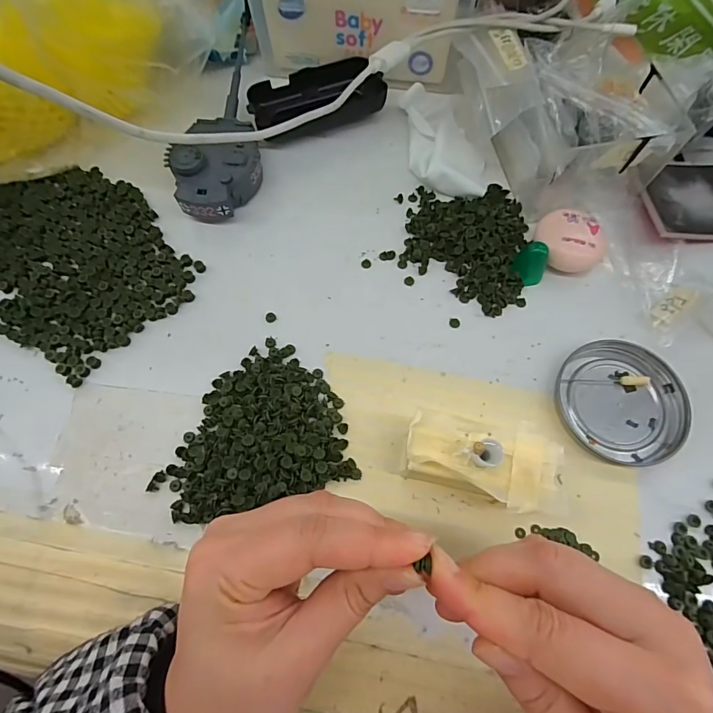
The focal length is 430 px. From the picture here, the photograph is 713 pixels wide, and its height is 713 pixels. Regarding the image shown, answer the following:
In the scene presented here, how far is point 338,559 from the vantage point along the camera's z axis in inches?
6.05

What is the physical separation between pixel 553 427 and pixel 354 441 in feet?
0.412

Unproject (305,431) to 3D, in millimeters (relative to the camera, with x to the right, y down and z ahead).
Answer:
(-31, 46, 265)

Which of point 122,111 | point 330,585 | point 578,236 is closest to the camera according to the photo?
point 330,585

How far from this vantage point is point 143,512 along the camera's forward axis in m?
0.255

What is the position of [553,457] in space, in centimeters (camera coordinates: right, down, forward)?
(10.7, 5.5, 23.5)

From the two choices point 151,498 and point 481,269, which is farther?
point 481,269

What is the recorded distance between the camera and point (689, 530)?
24.9cm

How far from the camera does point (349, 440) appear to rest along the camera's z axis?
0.270m

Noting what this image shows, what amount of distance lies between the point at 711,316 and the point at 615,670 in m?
0.258

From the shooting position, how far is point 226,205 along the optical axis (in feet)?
1.048

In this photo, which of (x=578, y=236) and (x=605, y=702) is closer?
(x=605, y=702)

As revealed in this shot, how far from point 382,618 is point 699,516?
7.62 inches

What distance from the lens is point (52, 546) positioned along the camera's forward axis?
248 mm

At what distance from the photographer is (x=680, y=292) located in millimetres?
300

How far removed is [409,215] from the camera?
0.332 m

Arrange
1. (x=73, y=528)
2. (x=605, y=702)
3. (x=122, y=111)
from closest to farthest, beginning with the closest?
1. (x=605, y=702)
2. (x=73, y=528)
3. (x=122, y=111)

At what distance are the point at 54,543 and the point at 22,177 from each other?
0.911ft

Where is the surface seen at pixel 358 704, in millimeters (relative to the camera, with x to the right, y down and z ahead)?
(1, 178, 221)

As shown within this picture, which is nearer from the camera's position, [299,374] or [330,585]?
[330,585]

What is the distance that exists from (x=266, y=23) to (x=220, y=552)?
0.395m

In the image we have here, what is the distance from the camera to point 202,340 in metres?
0.295

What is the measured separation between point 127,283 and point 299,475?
0.186m
